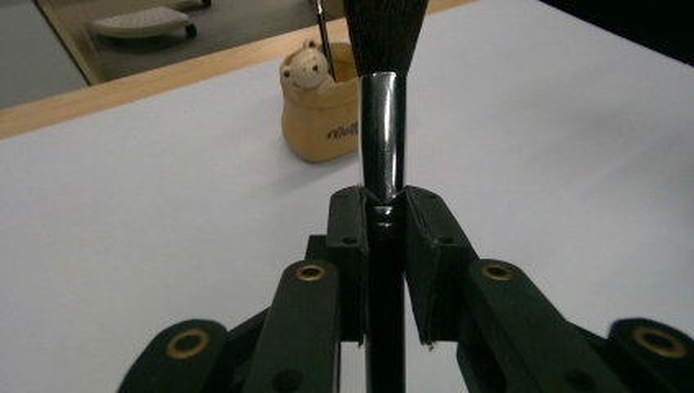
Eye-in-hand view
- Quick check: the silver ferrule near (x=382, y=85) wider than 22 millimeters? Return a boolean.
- false
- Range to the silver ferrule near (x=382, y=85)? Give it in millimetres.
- approximately 89 millimeters
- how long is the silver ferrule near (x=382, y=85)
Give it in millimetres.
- approximately 33 millimeters
